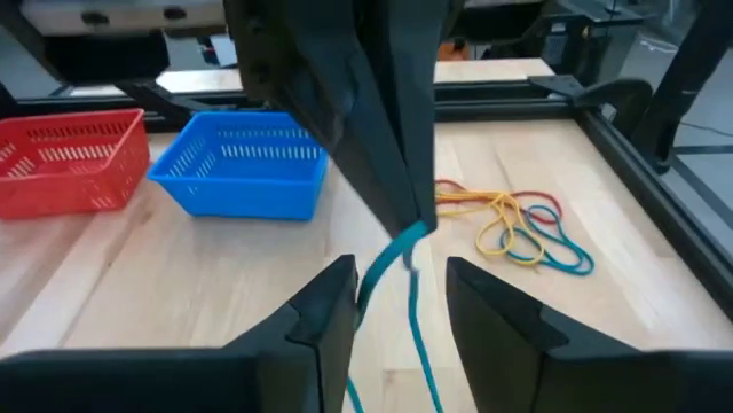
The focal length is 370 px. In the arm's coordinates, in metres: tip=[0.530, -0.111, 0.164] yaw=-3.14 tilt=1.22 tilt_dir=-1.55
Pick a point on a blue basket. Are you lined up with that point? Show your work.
Blue basket: pixel (241, 168)
Going straight down, the gripper lands at: (404, 271)
Error right in the picture ~ -0.159 m
Error up in the picture ~ 0.269 m
Picture right, in the arm's axes = (cos(yaw), sin(yaw)) = (cos(-3.14), sin(-3.14)) = (-1.000, -0.002)
Picture up, in the arm's axes = (-sin(yaw), cos(yaw)) = (0.002, -1.000)
Move = error right * picture right + error up * picture up = -0.159 * (-1.000, -0.002) + 0.269 * (0.002, -1.000) = (0.160, -0.269) m
Target = tip + move = (0.530, -0.111) + (0.160, -0.269) = (0.690, -0.380) m
Length of the move = sqrt(0.160**2 + (-0.269)**2) = 0.313 m
Lined up (within 0.02 m)? 0.313 >= 0.02, so no
